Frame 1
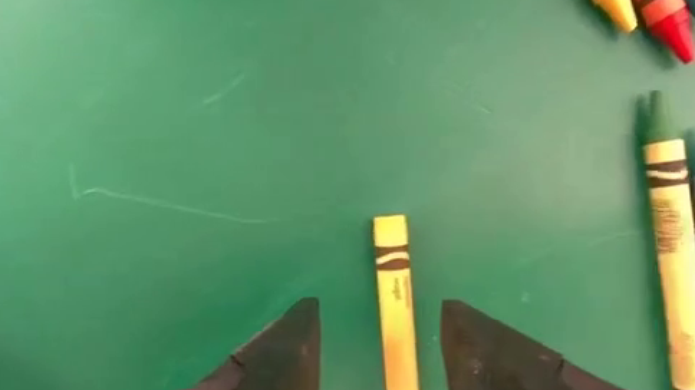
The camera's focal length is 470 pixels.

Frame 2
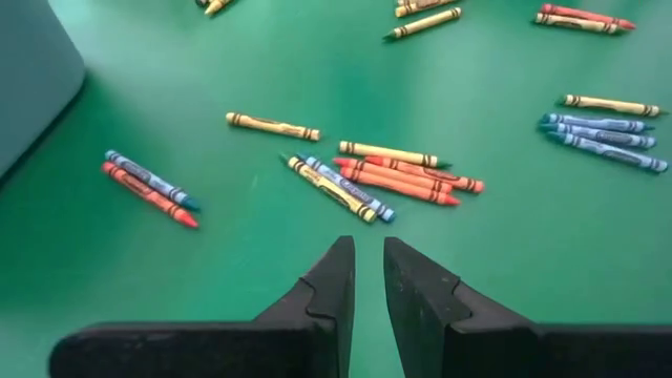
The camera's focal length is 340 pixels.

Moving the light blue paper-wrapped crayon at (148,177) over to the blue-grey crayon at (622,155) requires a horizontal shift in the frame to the right.
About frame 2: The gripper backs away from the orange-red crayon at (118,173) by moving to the right.
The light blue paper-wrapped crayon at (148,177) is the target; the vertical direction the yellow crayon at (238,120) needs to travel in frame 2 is down.
